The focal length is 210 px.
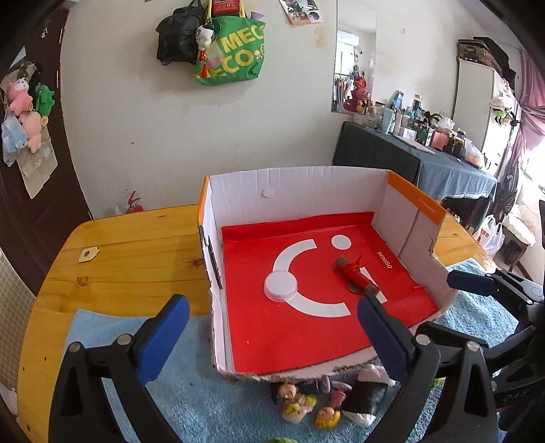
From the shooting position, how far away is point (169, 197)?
1.25m

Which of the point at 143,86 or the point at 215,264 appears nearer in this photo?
the point at 215,264

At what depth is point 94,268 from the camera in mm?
263

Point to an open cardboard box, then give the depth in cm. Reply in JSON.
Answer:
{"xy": [290, 191], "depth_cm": 28.5}

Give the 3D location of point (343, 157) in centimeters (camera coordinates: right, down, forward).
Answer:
(45.8, -49.8, 122.2)

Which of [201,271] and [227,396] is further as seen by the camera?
[201,271]

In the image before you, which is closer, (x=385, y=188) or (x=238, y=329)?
(x=238, y=329)

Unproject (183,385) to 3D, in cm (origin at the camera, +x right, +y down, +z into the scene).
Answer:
(-8.6, 14.6, 15.1)

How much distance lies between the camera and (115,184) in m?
1.10

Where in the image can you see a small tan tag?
(88, 254)

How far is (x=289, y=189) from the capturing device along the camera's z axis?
0.28m

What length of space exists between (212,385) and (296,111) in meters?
1.28

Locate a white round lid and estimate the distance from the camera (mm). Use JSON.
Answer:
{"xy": [280, 285], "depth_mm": 239}

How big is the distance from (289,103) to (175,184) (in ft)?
2.81

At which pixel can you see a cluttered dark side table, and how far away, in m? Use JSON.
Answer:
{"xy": [426, 160], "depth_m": 0.674}

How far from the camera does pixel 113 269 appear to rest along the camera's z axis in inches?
10.41

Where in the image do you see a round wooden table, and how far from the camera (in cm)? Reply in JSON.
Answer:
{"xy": [129, 259], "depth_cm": 28.4}

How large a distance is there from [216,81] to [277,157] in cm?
59.7

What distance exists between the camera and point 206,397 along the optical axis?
0.14 meters

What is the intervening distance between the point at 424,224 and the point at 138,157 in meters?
1.40

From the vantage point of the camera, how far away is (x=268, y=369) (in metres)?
0.17

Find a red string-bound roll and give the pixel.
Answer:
[354, 276]

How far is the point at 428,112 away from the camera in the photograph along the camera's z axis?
1.06 m
